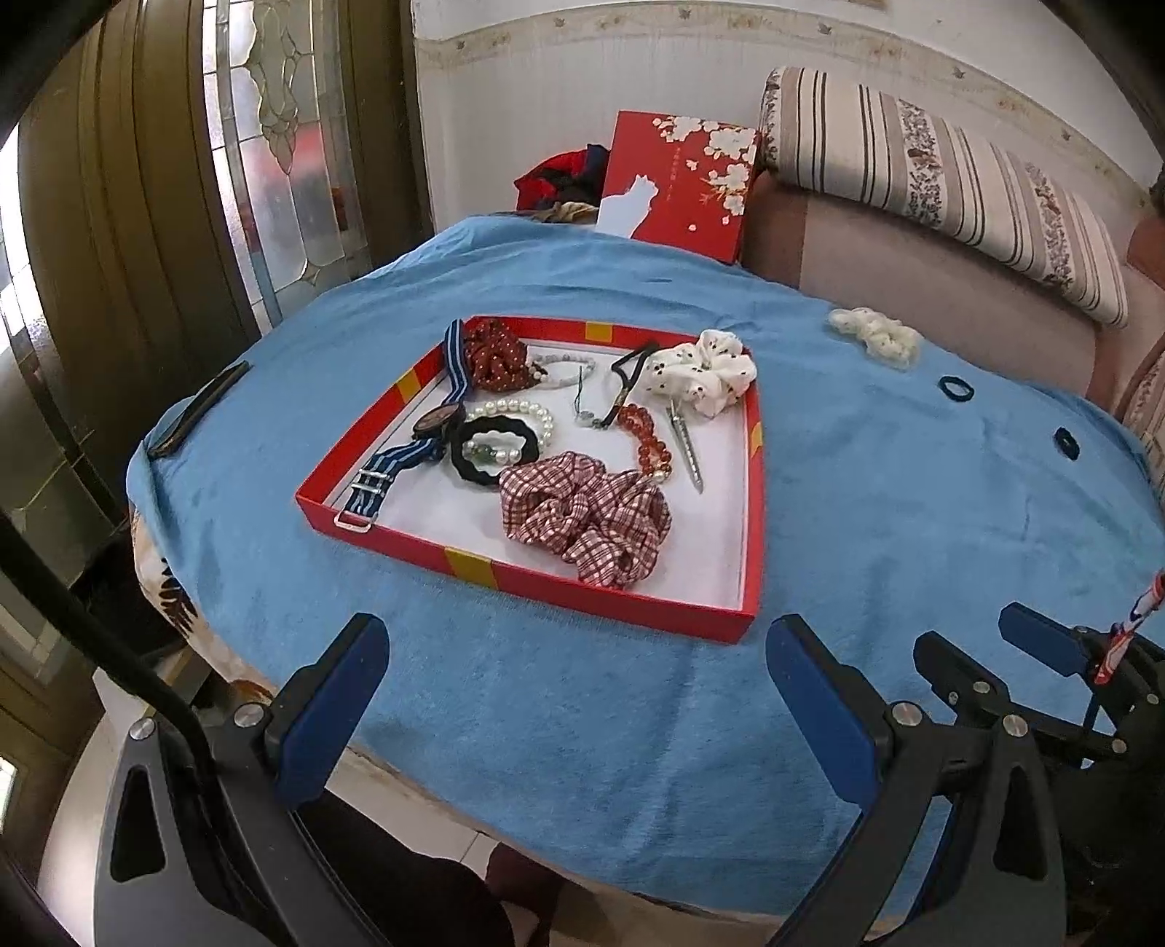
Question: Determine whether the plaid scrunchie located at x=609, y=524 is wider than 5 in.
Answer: No.

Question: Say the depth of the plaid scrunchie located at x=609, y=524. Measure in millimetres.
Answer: Around 213 mm.

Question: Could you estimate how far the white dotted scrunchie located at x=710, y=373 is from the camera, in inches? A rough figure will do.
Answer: Around 12 in.

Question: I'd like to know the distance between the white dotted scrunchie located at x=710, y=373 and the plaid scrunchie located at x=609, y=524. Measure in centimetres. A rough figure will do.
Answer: Around 16 cm.

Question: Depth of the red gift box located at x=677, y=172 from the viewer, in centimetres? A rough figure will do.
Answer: Around 56 cm.

